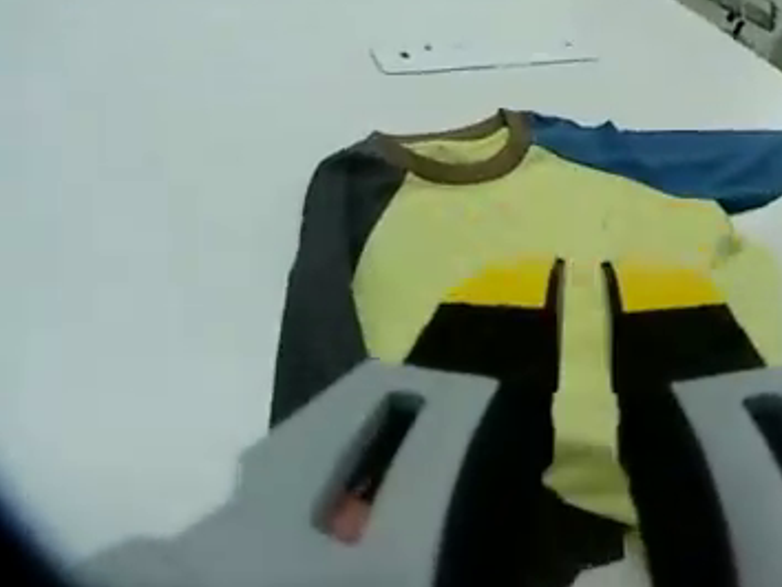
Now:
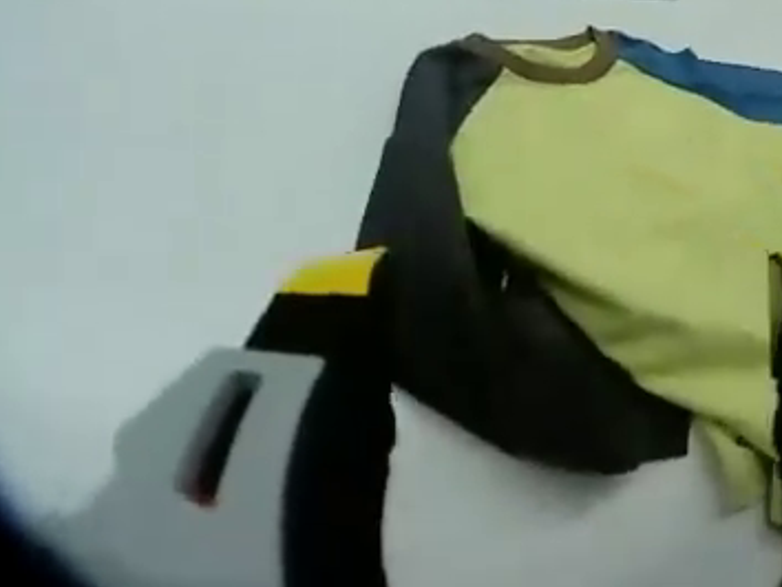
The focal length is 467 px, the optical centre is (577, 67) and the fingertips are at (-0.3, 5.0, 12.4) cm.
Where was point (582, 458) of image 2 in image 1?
[523, 574]
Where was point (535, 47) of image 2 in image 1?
[442, 142]
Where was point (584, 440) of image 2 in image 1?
[522, 558]
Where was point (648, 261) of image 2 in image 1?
[569, 381]
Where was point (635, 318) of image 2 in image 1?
[563, 442]
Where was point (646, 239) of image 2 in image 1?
[565, 355]
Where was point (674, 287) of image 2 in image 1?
[598, 408]
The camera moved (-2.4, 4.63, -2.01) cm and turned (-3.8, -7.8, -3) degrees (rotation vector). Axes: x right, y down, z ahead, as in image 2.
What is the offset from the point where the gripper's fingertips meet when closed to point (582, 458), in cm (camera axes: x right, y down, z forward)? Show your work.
In image 1: (523, 574)
Lens distortion: too large to triangulate
Estimated depth ≈ 14.1 cm
Right of the camera ≈ 0.2 cm
Down from the camera ≈ 16.1 cm
Offset = (right, down, depth) − fingertips = (0.2, 16.1, 14.1) − (-0.3, 5.0, 12.4) = (0.5, 11.1, 1.7) cm
Between the fingers? no
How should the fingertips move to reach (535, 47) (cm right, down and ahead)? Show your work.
In image 1: (442, 142)
Lens distortion: small
With the camera's turn undone = (442, 142) rotated by (3.8, 7.8, 3) degrees = (507, 104)
Disparity in y = 104 − 47 = 57 px
Pixels from centre = 104 − 67 = 37 px
Depth = (focal length × move down − pixels from centre × move ahead) ÷ disparity = (467 × 4.63 − 37 × (-2.01)) ÷ 57 = (2162.21 − (-74.37)) ÷ 57 = 2236.58 ÷ 57 = 39.2 cm
Right of the camera = (x − centre x) × depth ÷ focal length = (535 − 577) × 39.2 ÷ 467 = -3.5 cm
Down from the camera = (y − centre y) × depth ÷ focal length = (47 − 67) × 39.2 ÷ 467 = -1.7 cm
Offset = (right, down, depth) − fingertips = (-3.5, -1.7, 39.2) − (-0.3, 5.0, 12.4) = (-3.2, -6.7, 26.8) cm
Between the fingers? no
